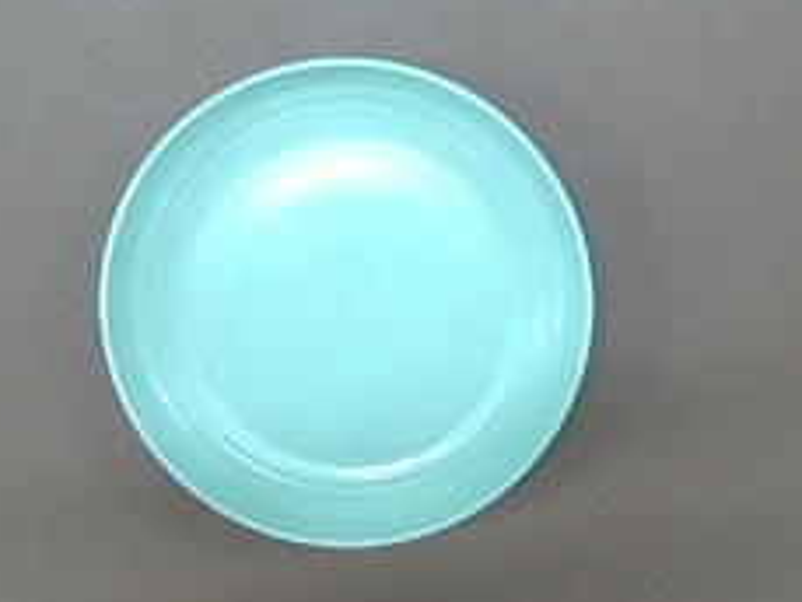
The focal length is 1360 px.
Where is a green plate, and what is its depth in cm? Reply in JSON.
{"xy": [348, 285], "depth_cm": 55.8}
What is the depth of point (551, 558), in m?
0.582
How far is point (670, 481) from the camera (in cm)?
57.8
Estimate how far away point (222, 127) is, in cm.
54.2
